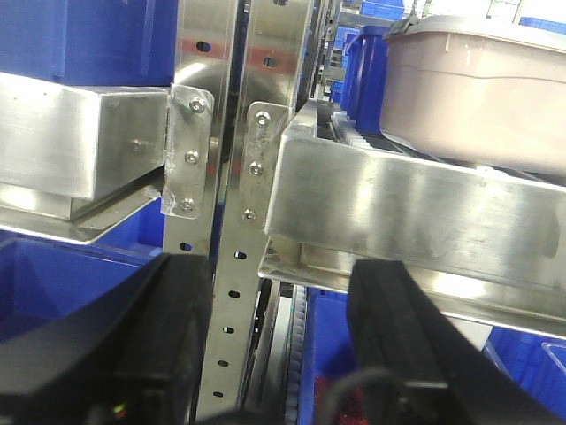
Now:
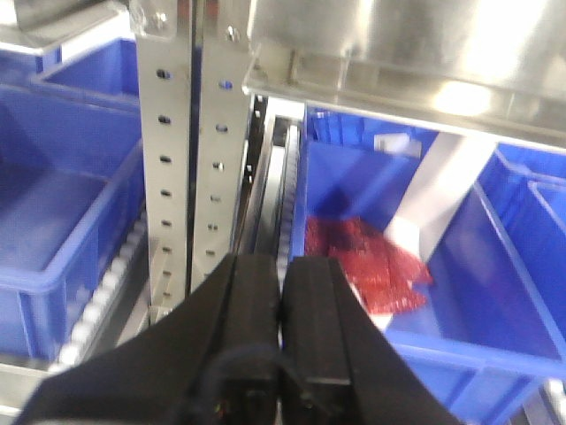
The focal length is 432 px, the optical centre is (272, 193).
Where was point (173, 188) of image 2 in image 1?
hidden
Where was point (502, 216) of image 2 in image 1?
[521, 379]
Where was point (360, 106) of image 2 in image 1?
hidden
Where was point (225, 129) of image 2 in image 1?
[237, 295]
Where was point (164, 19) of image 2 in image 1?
[191, 203]
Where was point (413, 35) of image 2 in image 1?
[405, 235]
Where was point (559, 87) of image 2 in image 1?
[540, 280]
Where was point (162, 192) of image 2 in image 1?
hidden
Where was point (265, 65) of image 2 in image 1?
[278, 250]
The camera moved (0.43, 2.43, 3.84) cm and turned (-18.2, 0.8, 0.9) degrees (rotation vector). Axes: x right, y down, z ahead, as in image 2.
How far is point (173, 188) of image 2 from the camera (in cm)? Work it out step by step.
Match in image 1: hidden, so can't triangulate
Depth by eye ≈ 48.1 cm
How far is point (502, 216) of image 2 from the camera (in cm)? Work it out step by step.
Match in image 1: (521, 379)
Lens distortion: small
With the camera's turn undone = (521, 379) rotated by (18.2, -0.8, -0.9) degrees = (496, 227)
Parallax in y = 227 - 216 = 11 px
Pixels from centre = 227 - 193 = 34 px
Depth = (focal length × move down - pixels from centre × move ahead) / parallax = (432 × 2.43 - 34 × 3.84) / 11 = (1049.76 - 130.56) / 11 = 919.2 / 11 = 83.6 cm
